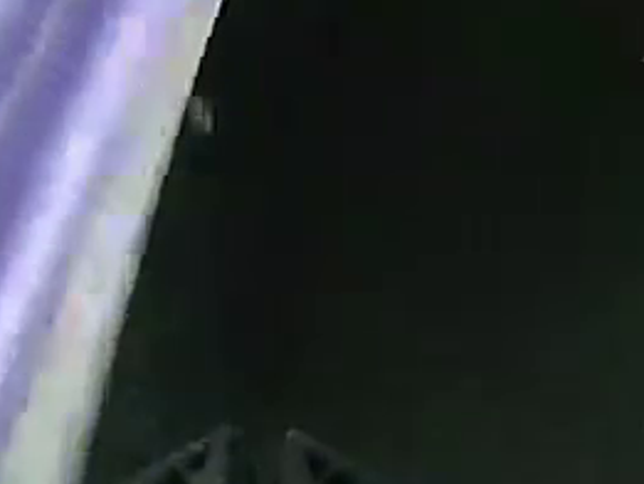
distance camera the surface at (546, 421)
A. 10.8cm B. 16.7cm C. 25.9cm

C. 25.9cm

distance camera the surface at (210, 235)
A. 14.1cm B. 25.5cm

B. 25.5cm

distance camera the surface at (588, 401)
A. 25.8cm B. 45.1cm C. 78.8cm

A. 25.8cm

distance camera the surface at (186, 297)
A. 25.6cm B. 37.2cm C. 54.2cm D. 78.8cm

A. 25.6cm

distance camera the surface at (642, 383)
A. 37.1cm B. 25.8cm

B. 25.8cm

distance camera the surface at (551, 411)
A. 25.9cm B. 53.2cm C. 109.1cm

A. 25.9cm

